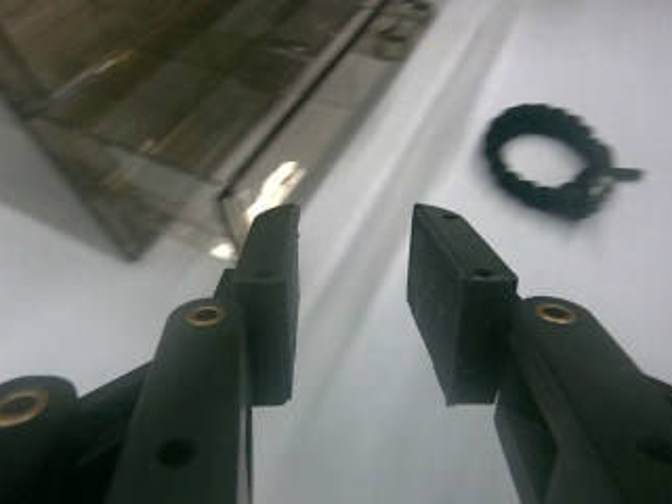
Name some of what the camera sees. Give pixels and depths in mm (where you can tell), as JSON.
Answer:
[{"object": "box", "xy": [143, 106], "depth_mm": 162}, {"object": "bracelet", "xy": [549, 160]}]

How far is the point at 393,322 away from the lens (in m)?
0.160

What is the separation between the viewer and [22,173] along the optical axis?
162mm

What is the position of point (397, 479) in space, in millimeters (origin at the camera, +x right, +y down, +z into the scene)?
(18, 65, 130)

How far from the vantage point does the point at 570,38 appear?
0.837 feet

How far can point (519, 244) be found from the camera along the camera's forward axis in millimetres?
175

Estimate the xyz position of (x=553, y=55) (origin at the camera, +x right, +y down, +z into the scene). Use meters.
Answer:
(0.117, -0.106, 0.248)

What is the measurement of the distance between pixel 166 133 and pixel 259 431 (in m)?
0.116

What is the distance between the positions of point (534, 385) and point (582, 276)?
11.7 cm

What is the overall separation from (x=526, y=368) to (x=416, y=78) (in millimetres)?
208

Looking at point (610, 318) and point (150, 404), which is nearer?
point (150, 404)

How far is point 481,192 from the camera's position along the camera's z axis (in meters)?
0.193

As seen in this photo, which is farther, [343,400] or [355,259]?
[355,259]

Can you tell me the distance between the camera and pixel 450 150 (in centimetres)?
21.0

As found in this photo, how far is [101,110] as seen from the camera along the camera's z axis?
148 mm

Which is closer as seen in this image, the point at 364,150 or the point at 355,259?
the point at 355,259

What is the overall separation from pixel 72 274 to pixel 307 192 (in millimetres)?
104

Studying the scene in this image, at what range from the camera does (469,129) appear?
0.218 m
